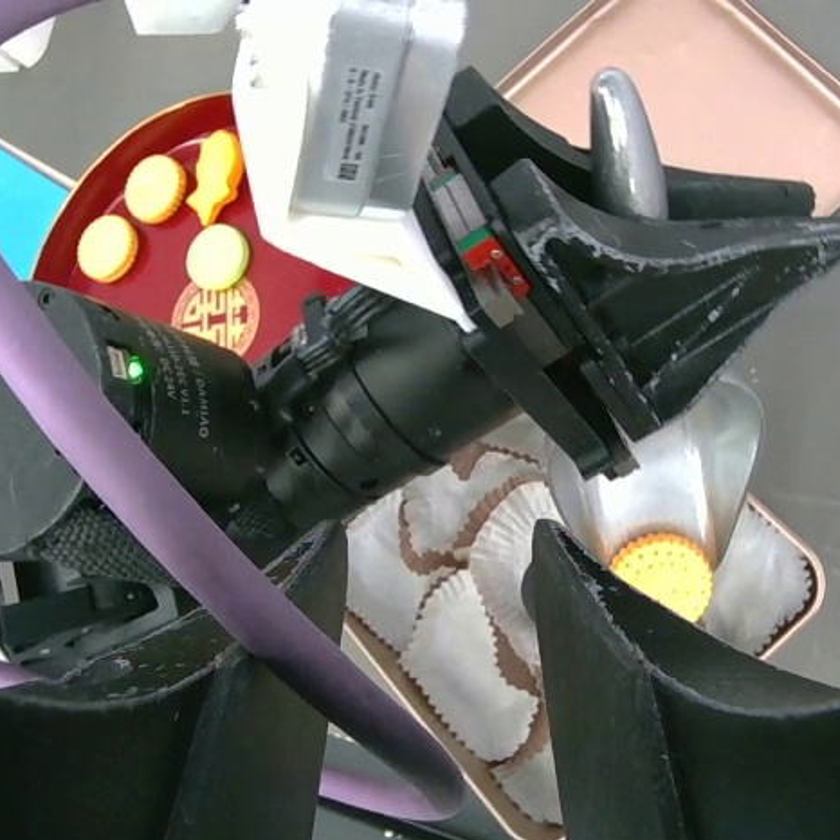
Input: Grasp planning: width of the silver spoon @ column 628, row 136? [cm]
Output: About 1.5 cm.
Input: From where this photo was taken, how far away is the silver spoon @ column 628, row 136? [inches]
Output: About 6.7 in.
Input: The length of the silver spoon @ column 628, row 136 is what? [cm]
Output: About 3.5 cm.
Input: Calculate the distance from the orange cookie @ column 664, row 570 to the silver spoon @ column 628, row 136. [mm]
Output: About 203 mm.
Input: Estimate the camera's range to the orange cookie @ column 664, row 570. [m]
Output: About 0.316 m.
